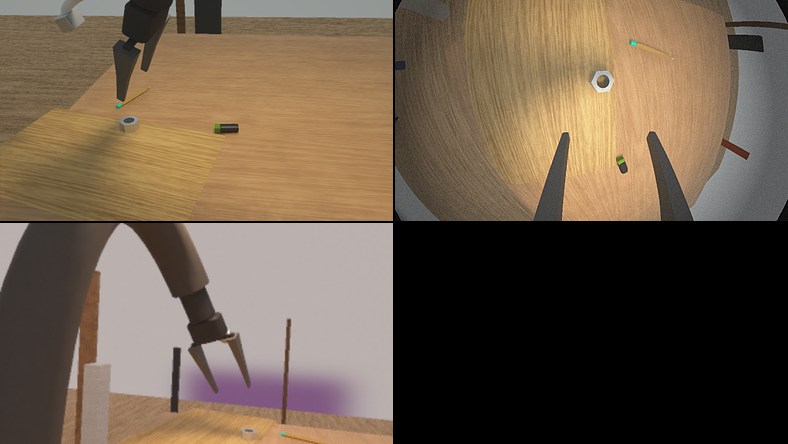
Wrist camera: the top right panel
Operator: The nut at pixel (607, 82) — depth?
(a) 0.21 m
(b) 0.12 m
Robot: a
Operator: Need depth of the plug at pixel (622, 164) from the camera.
(a) 0.48 m
(b) 0.14 m
(c) 0.26 m
(d) 0.08 m
Robot: c
Operator: Of the point at (501, 31) and the point at (663, 68), which has the smaller depth?
(a) the point at (663, 68)
(b) the point at (501, 31)
Robot: b
